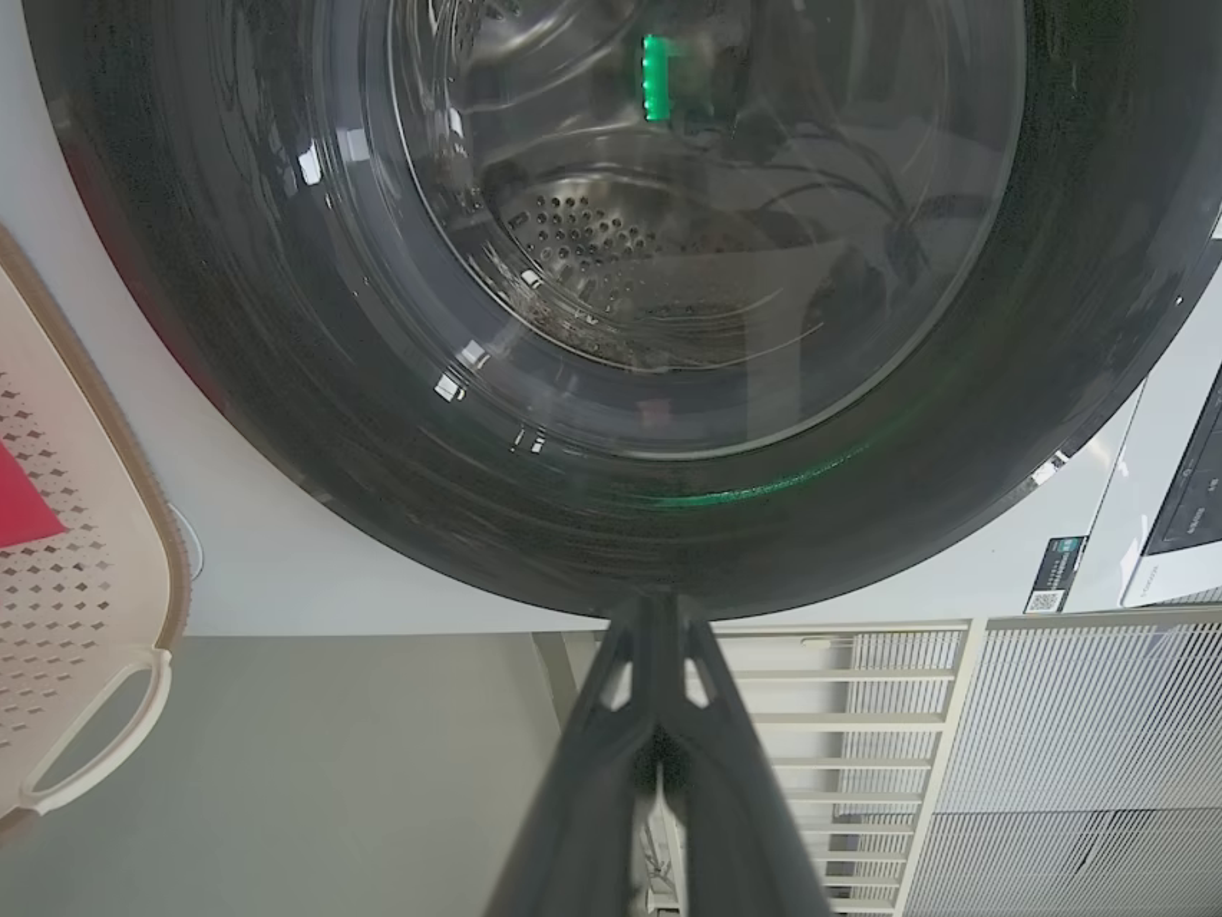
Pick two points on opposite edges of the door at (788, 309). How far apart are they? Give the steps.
Real size ≈ 47.1 cm
Edges: (142, 309), (1191, 309)
Size in the image = 1191 - 142 = 1049 px
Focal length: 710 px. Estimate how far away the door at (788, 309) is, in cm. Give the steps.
Depth = focal length × real size / size in the image = 710 × 47.1 / 1049 = 31.9 cm
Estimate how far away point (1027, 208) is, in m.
0.31
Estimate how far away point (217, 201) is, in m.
0.30
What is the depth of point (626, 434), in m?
0.41
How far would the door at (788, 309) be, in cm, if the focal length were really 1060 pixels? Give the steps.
Depth = focal length × real size / size in the image = 1060 × 47.1 / 1049 = 47.6 cm
